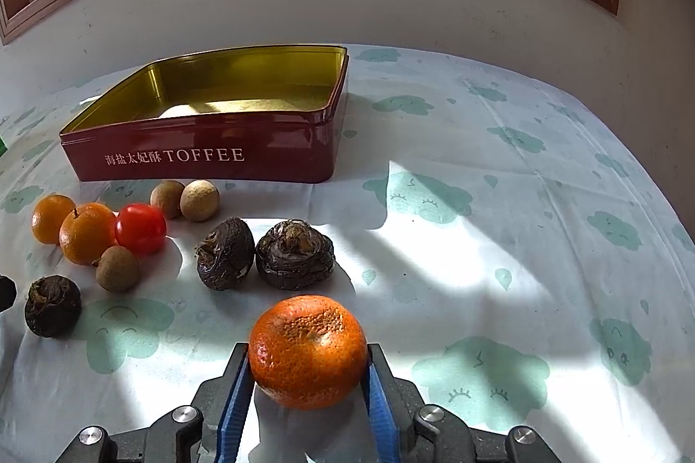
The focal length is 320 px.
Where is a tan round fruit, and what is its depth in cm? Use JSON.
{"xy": [198, 201], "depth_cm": 17.6}
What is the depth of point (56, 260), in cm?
17.8
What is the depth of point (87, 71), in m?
0.564
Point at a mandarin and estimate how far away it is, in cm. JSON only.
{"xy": [307, 352], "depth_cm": 9.7}
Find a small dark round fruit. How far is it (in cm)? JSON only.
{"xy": [52, 307], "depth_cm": 13.2}
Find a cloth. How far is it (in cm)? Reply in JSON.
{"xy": [520, 269], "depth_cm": 15.7}
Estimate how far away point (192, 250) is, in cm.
17.6
